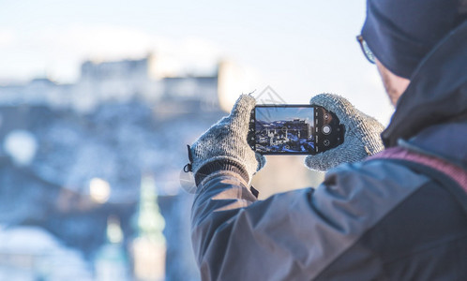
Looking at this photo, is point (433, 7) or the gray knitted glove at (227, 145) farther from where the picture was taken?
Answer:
gray knitted glove at (227, 145)
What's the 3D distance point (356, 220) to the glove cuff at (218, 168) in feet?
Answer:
1.1
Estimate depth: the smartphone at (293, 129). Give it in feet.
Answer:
4.8
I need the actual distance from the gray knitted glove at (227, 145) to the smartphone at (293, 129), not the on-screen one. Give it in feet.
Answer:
0.4
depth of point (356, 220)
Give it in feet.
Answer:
3.5
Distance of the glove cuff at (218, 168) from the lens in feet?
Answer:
4.5
